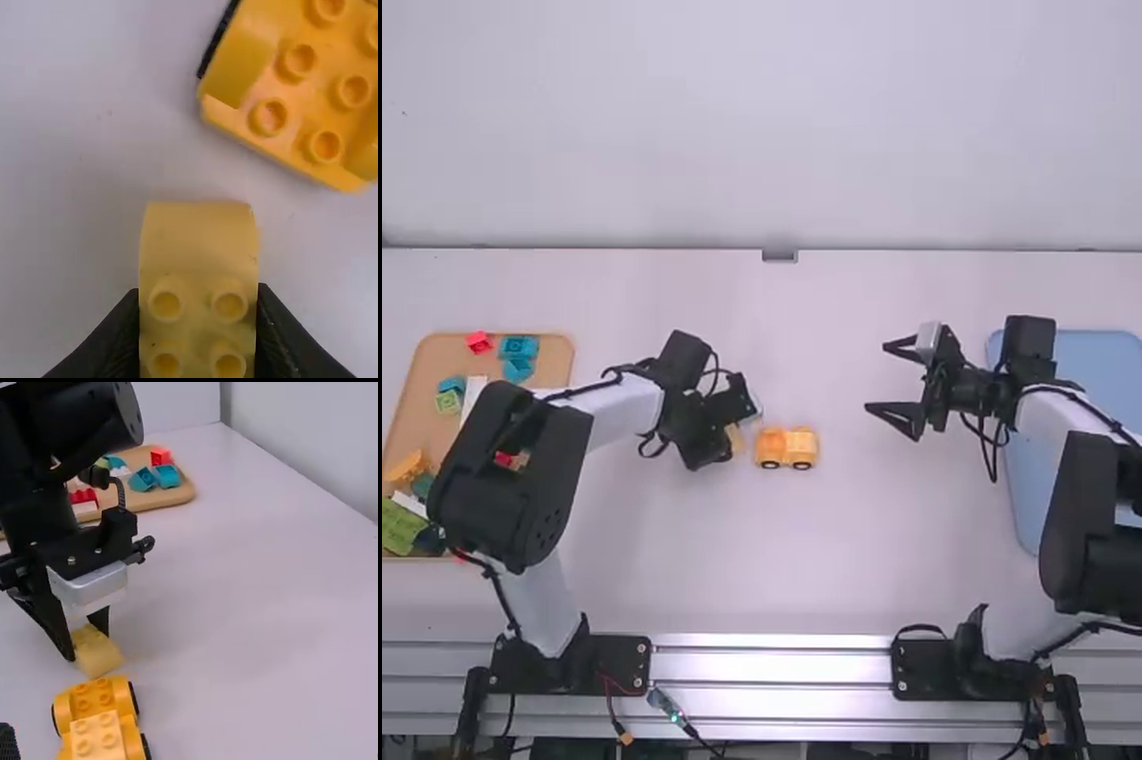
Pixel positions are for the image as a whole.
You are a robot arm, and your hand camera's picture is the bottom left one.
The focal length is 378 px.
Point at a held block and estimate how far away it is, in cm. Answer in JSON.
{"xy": [94, 650], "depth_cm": 32.7}
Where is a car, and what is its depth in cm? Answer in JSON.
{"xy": [100, 752], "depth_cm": 23.1}
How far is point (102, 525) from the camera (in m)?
0.260
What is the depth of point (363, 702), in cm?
29.4
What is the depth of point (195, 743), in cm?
27.6
